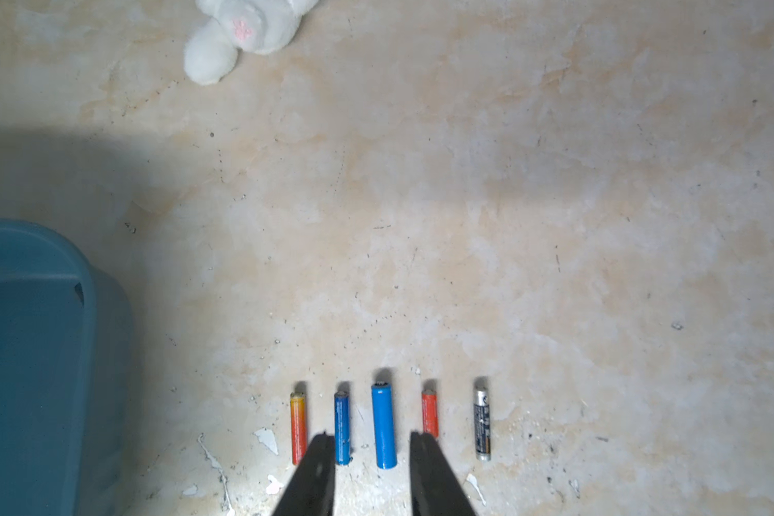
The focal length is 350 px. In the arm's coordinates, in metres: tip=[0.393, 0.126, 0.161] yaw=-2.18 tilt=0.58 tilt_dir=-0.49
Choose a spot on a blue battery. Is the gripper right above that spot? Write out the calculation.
Blue battery: pixel (383, 388)
Going straight down, the gripper lands at: (373, 361)
Error right in the picture ≈ 0.006 m
Error up in the picture ≈ -0.014 m
Picture right, in the arm's axes = (cos(yaw), sin(yaw)) = (cos(-2.18), sin(-2.18)) = (-0.572, -0.820)
Picture up, in the arm's axes = (-sin(yaw), cos(yaw)) = (0.820, -0.572)
Move = error right * picture right + error up * picture up = 0.006 * (-0.572, -0.820) + (-0.014) * (0.820, -0.572) = (-0.015, 0.003) m
Target = tip + move = (0.393, 0.126) + (-0.015, 0.003) = (0.378, 0.129) m
Distance to move = sqrt((-0.015)^2 + 0.003^2) = 0.015 m
Lined up (within 0.02 m)? 0.015 < 0.02, so yes
